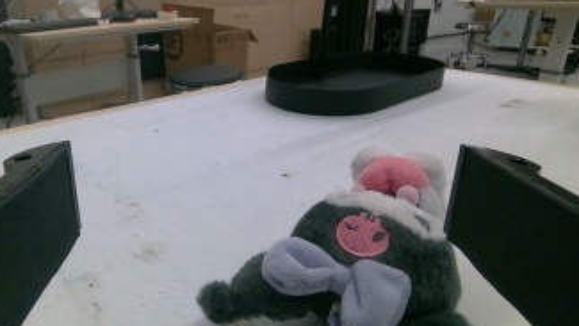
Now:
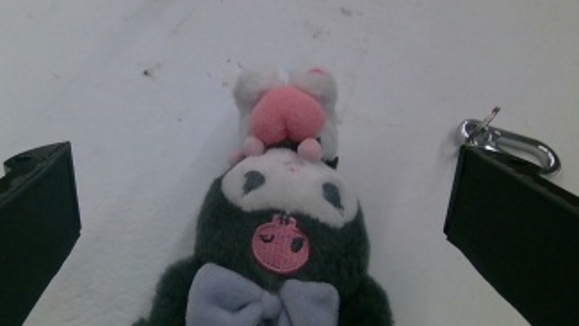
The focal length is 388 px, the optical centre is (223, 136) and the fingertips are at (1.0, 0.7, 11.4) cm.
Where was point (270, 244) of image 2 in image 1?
[353, 232]
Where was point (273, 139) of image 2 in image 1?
[376, 186]
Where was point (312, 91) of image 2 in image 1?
[419, 164]
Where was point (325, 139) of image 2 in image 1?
[426, 201]
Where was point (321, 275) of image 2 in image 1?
[396, 263]
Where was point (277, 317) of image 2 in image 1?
[345, 286]
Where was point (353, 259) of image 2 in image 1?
[433, 267]
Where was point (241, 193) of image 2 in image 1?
[338, 198]
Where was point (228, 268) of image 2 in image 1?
[311, 241]
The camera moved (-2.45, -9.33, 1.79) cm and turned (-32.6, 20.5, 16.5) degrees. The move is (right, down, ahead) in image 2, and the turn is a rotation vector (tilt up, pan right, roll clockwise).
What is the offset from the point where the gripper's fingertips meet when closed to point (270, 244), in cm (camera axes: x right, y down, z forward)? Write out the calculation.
Same point in image 1: (353, 232)
Lens distortion: small
With the camera's turn undone = (353, 232) rotated by (32.6, -20.5, -16.5) degrees = (199, -15)
Disparity in y = -15 - 244 = -259 px
Pixels from centre = -15 - 136 = -151 px
Depth = (focal length * move down - pixels from centre * move ahead) / disparity = (388 * (-9.33) - (-151) * 1.79) / (-259) = (-3620.04 - (-270.29)) / (-259) = -3349.75 / (-259) = 12.9 cm
Right of the camera = (x - centre x) * depth / focal length = (270 - 223) * 12.9 / 388 = 1.6 cm
Down from the camera = (y - centre y) * depth / focal length = (244 - 136) * 12.9 / 388 = 3.6 cm
Offset = (right, down, depth) - fingertips = (1.6, 3.6, 12.9) - (1.0, 0.7, 11.4) = (0.6, 2.9, 1.5) cm
Would the fingertips close on that exact spot? no
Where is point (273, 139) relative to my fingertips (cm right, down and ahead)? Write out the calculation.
Same point in image 1: (376, 186)
Lens distortion: small
With the camera's turn undone = (376, 186) rotated by (32.6, -20.5, -16.5) degrees = (211, -71)
Disparity in y = -71 - 139 = -210 px
Pixels from centre = -71 - 136 = -207 px
Depth = (focal length * move down - pixels from centre * move ahead) / disparity = (388 * (-9.33) - (-207) * 1.79) / (-210) = (-3620.04 - (-370.53)) / (-210) = -3249.51 / (-210) = 15.5 cm
Right of the camera = (x - centre x) * depth / focal length = (273 - 223) * 15.5 / 388 = 2.0 cm
Down from the camera = (y - centre y) * depth / focal length = (139 - 136) * 15.5 / 388 = 0.1 cm
Offset = (right, down, depth) - fingertips = (2.0, 0.1, 15.5) - (1.0, 0.7, 11.4) = (1.0, -0.6, 4.1) cm
Would the fingertips close on that exact spot? no
